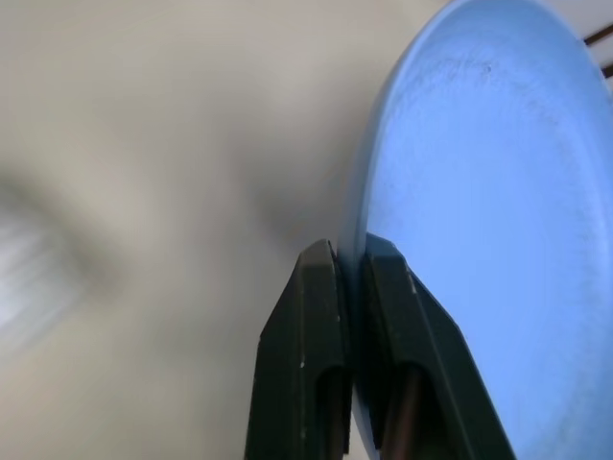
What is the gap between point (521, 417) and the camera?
15.1 centimetres

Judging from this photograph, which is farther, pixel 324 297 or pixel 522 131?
pixel 522 131

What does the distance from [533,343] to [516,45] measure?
0.125m

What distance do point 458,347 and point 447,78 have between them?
0.106m

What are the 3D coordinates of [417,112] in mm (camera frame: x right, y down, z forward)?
(38, -40, 127)

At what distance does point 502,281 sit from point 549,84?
0.298 ft

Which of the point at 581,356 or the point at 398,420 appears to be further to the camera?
the point at 581,356

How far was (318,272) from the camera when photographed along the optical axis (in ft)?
0.241

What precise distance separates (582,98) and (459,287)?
116 mm

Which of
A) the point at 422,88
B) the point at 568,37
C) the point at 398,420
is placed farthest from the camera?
the point at 568,37

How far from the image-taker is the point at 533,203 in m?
0.171

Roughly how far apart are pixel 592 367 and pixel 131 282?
0.211m

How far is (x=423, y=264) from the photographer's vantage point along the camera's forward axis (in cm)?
12.8

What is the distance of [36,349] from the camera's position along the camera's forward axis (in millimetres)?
114

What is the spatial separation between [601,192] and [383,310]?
18.9 cm

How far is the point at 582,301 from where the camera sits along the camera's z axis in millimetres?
186

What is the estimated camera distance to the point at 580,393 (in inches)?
6.80

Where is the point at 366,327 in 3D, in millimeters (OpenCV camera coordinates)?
(11, 18, 70)

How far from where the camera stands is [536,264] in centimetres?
17.1

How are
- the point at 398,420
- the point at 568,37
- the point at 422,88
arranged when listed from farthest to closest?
1. the point at 568,37
2. the point at 422,88
3. the point at 398,420

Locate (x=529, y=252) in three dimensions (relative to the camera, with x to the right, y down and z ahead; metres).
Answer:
(0.100, 0.010, 0.168)

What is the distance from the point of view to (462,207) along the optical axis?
0.470ft

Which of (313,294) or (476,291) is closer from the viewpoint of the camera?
(313,294)
